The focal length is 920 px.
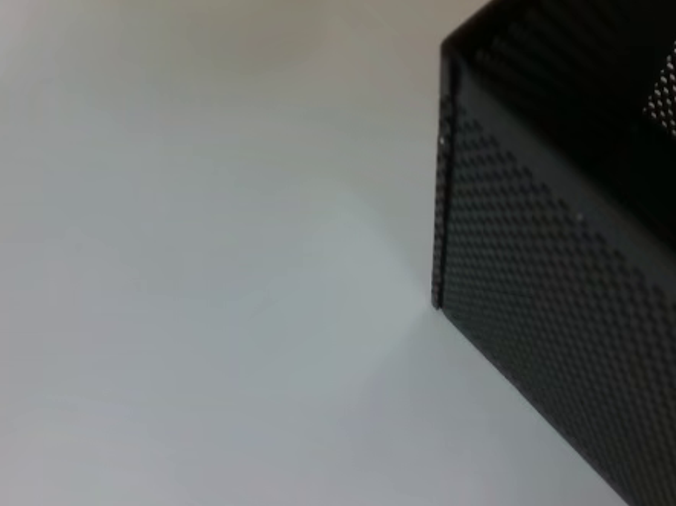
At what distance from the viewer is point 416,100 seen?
0.242 metres

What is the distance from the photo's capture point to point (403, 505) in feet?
0.666

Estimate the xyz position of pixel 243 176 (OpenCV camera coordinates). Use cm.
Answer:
(-2.4, -2.0, 23.7)

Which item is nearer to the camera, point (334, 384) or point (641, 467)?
point (641, 467)

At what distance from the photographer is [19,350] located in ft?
0.734

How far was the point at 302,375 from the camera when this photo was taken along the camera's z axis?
216 millimetres

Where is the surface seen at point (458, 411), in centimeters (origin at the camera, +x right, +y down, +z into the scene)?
(2.7, 3.6, 21.0)

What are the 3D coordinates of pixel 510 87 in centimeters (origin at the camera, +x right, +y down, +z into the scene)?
(2.7, -2.6, 14.8)

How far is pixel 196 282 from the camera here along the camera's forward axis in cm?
22.7

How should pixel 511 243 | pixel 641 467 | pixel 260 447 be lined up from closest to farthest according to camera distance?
pixel 511 243 → pixel 641 467 → pixel 260 447

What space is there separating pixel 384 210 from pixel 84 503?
9.8 cm

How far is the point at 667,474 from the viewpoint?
0.165 meters

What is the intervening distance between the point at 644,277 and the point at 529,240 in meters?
0.026

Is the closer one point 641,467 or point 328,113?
point 641,467

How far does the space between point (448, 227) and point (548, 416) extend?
0.059m

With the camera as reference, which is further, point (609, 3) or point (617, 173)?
point (617, 173)

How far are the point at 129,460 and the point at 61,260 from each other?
54 millimetres

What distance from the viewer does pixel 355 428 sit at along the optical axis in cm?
21.0

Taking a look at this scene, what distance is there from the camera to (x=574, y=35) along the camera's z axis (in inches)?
5.96

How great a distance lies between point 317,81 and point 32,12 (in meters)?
0.084

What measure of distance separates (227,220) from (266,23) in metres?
0.059

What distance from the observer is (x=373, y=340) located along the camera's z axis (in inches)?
8.58

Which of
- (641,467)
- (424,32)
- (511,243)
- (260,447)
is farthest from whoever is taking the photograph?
(424,32)
